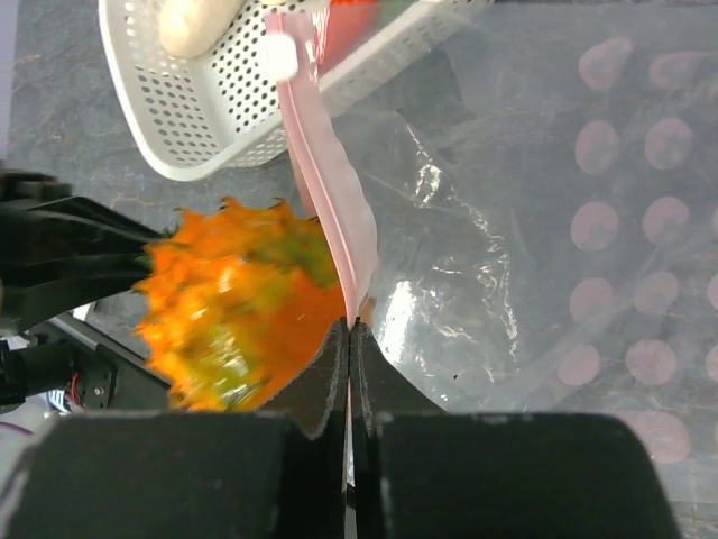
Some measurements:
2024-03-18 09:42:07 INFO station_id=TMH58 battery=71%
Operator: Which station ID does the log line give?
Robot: The station ID is TMH58.
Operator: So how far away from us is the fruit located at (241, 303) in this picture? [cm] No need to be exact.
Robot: 16cm
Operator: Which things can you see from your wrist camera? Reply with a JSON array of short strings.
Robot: ["white perforated basket", "spiky orange and green fruit", "clear plastic bag with pink dots", "black gripper fingers", "second black gripper", "grey surface"]
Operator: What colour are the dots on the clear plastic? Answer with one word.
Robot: Pink
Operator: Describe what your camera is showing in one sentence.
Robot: A black gripper holds the pink edge of a clear dotted plastic bag while another black gripper is at a spiky orange and green fruit, with a white basket nearby on a grey surface.
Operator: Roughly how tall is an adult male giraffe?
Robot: About 5 to 5.5 metres
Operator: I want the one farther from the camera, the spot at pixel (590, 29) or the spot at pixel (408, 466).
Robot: the spot at pixel (590, 29)
